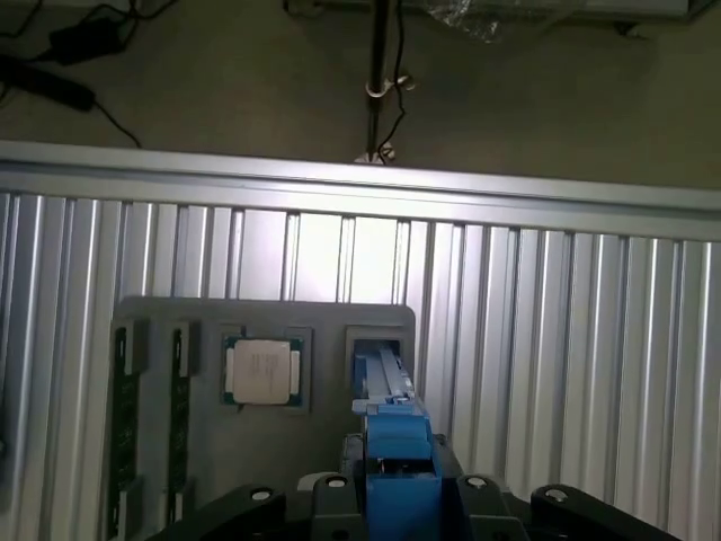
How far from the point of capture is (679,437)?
314 millimetres

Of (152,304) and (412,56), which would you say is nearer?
(152,304)

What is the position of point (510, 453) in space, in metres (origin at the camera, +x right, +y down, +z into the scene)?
(0.107, 0.126, 0.311)

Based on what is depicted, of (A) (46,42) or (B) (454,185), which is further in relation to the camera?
(A) (46,42)

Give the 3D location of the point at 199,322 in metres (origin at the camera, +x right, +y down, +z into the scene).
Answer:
(-0.109, 0.032, 0.303)

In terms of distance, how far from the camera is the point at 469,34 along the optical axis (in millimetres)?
1145

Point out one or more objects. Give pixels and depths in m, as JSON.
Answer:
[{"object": "ribbed aluminium table", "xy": [563, 373], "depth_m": 0.315}, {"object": "small square silver chip", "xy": [261, 371], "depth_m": 0.289}]

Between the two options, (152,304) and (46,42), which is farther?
(46,42)

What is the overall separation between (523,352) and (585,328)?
0.048 m

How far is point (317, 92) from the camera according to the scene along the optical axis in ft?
3.735

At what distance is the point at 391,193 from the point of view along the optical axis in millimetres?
317

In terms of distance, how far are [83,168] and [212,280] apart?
122mm

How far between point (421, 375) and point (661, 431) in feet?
0.582

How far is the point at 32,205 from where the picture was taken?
0.311 metres

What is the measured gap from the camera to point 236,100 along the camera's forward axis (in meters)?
1.130

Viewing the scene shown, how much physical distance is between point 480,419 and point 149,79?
3.910 ft

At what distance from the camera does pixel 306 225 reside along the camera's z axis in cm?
31.4

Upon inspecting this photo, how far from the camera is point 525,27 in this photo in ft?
3.622
